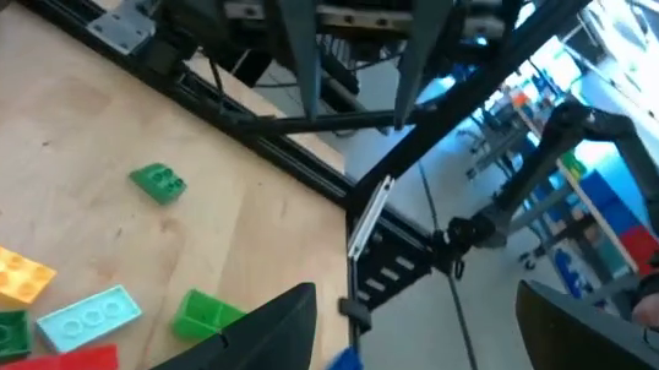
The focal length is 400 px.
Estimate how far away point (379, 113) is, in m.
0.604
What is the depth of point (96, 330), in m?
0.304
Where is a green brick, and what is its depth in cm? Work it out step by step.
Pixel: (163, 185)
Edge pixels: (143, 167), (177, 198)
Apparent size = sqrt((177 - 143)^2 + (198 - 167)^2) = 46 px
Real size: about 4.8 cm
Depth = focal length * real size / apparent size = 400 * 4.8 / 46 = 41.7 cm
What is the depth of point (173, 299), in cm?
37.9
